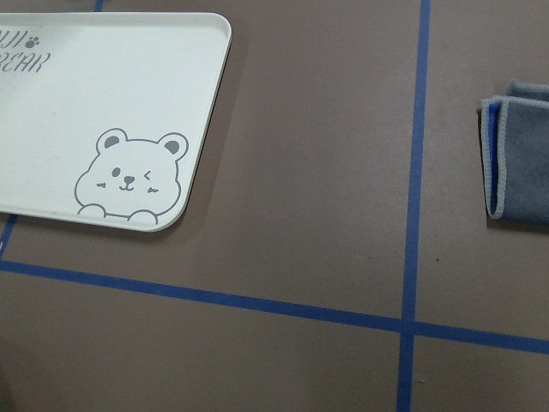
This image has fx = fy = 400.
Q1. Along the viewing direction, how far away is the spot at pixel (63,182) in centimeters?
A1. 41

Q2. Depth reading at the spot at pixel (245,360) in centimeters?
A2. 32

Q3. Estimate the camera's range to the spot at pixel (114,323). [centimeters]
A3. 35

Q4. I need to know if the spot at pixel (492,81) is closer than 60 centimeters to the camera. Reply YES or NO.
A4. YES

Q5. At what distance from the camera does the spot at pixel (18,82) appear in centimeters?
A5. 48

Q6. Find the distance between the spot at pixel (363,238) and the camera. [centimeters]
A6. 34

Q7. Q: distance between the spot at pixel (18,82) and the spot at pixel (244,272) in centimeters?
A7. 37

